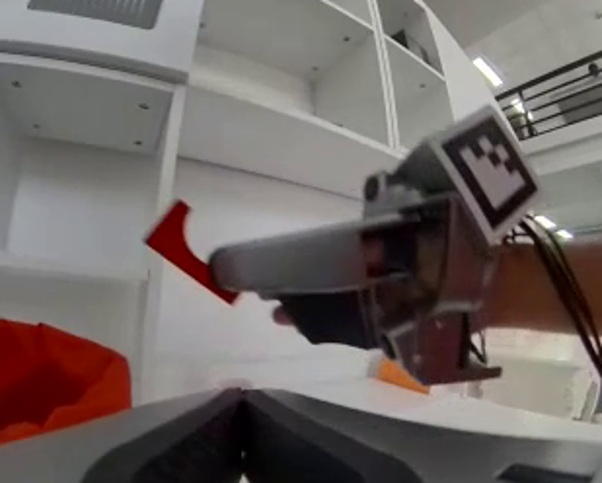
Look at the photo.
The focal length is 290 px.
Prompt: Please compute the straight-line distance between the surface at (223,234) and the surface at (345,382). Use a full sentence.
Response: From the surface at (223,234) to the surface at (345,382) it is 45.9 centimetres.

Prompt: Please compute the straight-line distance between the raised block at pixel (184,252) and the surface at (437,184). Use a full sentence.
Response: From the raised block at pixel (184,252) to the surface at (437,184) it is 13.8 centimetres.

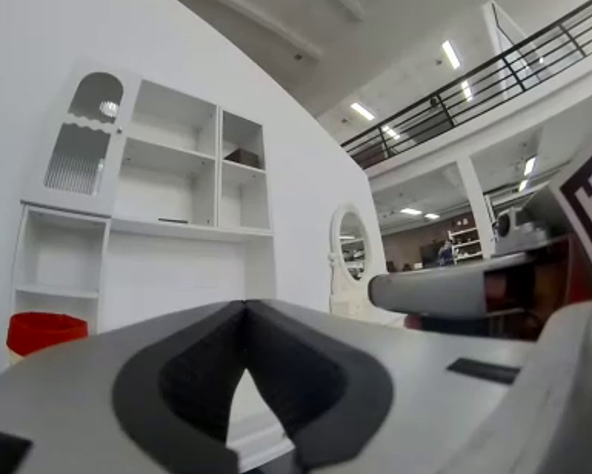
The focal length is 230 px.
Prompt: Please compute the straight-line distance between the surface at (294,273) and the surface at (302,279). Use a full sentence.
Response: From the surface at (294,273) to the surface at (302,279) it is 7.6 centimetres.

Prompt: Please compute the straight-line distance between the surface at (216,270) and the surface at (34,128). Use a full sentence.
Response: From the surface at (216,270) to the surface at (34,128) it is 105.4 centimetres.

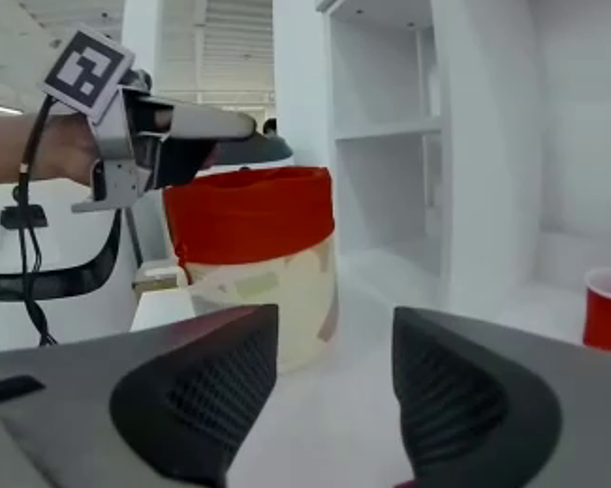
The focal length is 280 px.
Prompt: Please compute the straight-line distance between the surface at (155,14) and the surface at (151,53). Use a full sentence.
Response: From the surface at (155,14) to the surface at (151,53) it is 25.4 centimetres.

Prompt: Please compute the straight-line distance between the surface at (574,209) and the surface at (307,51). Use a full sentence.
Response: From the surface at (574,209) to the surface at (307,51) it is 113.3 centimetres.

